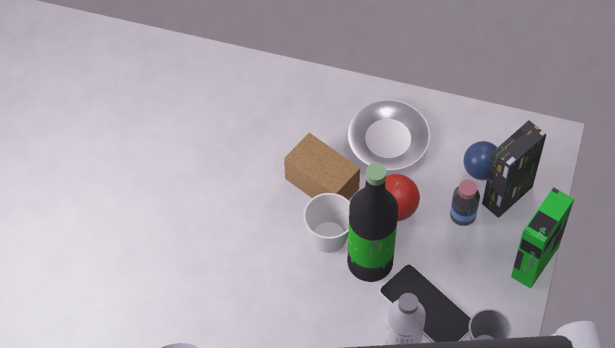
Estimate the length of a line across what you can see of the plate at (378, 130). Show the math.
Real size ~ 14.1 cm
Opposite edges: (349, 123), (427, 144)
Size in pixels = sqrt((427 - 349)**2 + (144 - 123)**2) = 81 px
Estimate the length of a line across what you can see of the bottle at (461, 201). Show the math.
Real size ~ 4.4 cm
Opposite edges: (452, 200), (478, 205)
Size in pixels = sqrt((478 - 452)**2 + (205 - 200)**2) = 26 px
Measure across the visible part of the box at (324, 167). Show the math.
Real size ~ 9.1 cm
Opposite edges: (306, 194), (336, 152)
Size in pixels = sqrt((336 - 306)**2 + (194 - 152)**2) = 52 px
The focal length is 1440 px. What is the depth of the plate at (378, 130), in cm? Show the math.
Distance = focal length * real size / size in pixels = 1440 * 14.1 / 81 = 250.7 cm
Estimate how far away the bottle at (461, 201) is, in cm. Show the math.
Distance = focal length * real size / size in pixels = 1440 * 4.4 / 26 = 243.7 cm
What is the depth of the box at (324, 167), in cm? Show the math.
Distance = focal length * real size / size in pixels = 1440 * 9.1 / 52 = 252.0 cm
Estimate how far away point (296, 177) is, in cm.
243.2
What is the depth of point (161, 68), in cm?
258.5
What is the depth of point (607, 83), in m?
3.562
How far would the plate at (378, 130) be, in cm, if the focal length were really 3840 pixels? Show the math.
Distance = focal length * real size / size in pixels = 3840 * 14.1 / 81 = 668.4 cm
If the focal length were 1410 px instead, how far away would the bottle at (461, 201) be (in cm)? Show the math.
Distance = focal length * real size / size in pixels = 1410 * 4.4 / 26 = 238.6 cm
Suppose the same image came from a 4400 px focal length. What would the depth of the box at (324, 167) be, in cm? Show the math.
Distance = focal length * real size / size in pixels = 4400 * 9.1 / 52 = 770.0 cm
